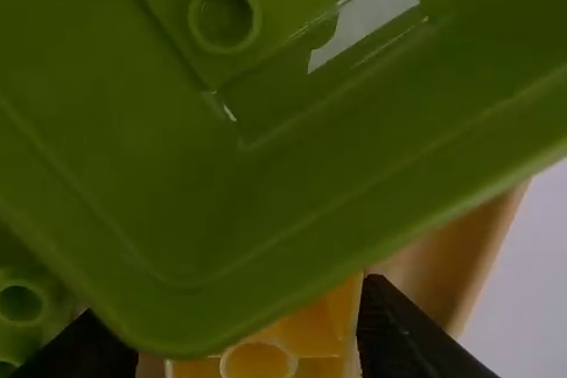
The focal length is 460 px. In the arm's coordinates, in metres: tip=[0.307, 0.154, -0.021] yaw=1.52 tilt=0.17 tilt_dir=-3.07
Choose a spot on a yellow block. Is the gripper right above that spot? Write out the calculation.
Yellow block: at (257, 369)
Spot straight below the gripper: (245, 305)
Error right in the picture ≈ 0.003 m
Error up in the picture ≈ -0.003 m
Picture right, in the arm's axes = (cos(yaw), sin(yaw)) = (cos(1.52), sin(1.52)) = (0.051, 0.999)
Picture up, in the arm's axes = (-sin(yaw), cos(yaw)) = (-0.999, 0.051)
Move = error right × picture right + error up × picture up = 0.003 × (0.051, 0.999) + (-0.003) × (-0.999, 0.051) = (0.003, 0.003) m
Target = tip + move = (0.307, 0.154) + (0.003, 0.003) = (0.310, 0.157) m
Length of the move = √(0.003² + 0.003²) = 0.004 m
Lined up (within 0.02 m)? 0.004 < 0.02, so yes
